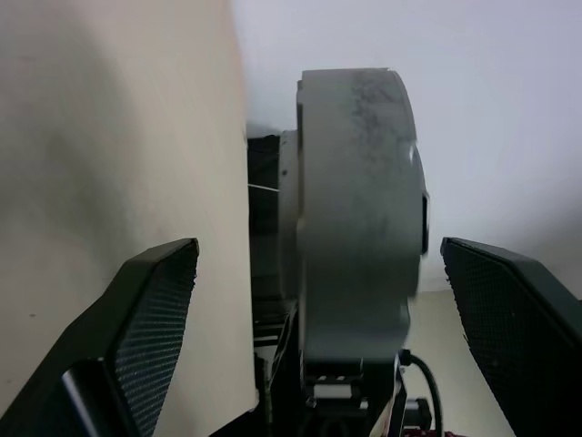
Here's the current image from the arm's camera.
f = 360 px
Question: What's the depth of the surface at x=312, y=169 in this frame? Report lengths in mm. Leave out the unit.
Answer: 85

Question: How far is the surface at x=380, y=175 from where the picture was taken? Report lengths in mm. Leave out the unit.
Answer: 85

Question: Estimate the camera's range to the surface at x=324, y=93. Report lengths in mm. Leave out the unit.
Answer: 95

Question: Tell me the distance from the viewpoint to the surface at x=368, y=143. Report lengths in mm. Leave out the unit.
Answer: 87

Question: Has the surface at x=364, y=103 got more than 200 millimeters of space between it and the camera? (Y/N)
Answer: N

